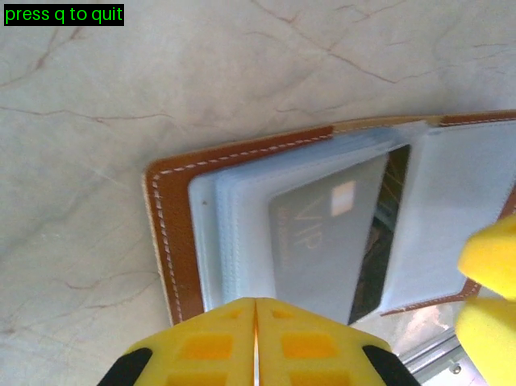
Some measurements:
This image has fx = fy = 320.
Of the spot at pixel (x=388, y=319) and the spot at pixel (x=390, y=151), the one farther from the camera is the spot at pixel (x=388, y=319).
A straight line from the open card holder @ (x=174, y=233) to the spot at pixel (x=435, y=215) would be 10.0 centimetres long.
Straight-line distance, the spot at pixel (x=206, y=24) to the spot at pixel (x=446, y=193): 10.3 centimetres.
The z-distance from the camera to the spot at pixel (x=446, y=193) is 11.8 centimetres.
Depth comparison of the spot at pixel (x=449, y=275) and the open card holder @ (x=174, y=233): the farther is the spot at pixel (x=449, y=275).
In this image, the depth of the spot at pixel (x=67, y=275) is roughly 8.4 centimetres.
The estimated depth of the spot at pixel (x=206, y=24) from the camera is 7.0 centimetres.
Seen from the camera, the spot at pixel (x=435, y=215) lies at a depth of 12.4 centimetres.
